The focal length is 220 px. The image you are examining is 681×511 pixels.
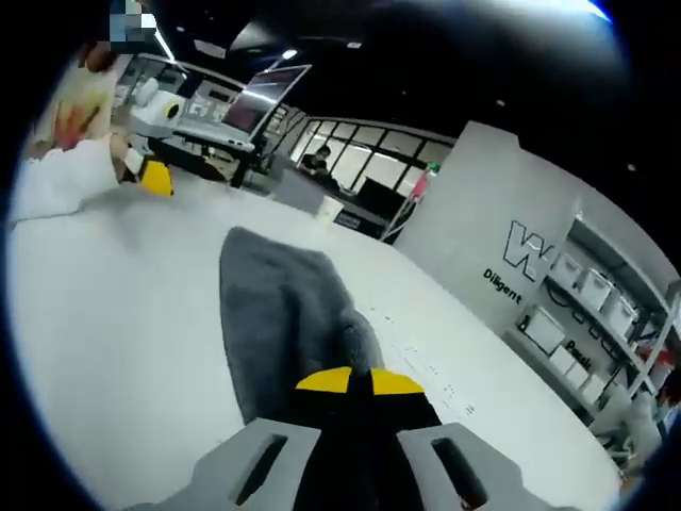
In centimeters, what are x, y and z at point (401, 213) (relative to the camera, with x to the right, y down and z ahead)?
(60.1, -65.9, 270.2)

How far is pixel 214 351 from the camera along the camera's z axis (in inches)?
5.75

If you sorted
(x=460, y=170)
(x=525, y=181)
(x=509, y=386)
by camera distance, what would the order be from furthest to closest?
(x=460, y=170) → (x=525, y=181) → (x=509, y=386)

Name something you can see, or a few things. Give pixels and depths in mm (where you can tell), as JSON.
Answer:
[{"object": "towel", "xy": [279, 303], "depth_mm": 226}, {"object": "table", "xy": [128, 287]}]

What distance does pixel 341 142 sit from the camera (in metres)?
5.093

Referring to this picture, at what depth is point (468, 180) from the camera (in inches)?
91.05

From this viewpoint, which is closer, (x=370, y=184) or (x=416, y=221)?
(x=416, y=221)

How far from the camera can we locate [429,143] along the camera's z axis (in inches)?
135.01

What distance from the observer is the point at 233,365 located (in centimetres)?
14.4

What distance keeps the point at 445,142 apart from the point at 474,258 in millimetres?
2238

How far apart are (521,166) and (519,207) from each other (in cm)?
53.1

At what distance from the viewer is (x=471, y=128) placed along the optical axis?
2239 mm

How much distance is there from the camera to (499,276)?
2.076 meters

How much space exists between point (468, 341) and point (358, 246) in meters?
0.435

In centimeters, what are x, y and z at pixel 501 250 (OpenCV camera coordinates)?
(162.7, -17.4, 208.5)

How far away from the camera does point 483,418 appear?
0.228 m

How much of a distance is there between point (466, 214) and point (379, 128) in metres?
3.213

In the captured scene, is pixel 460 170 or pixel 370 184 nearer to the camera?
pixel 460 170
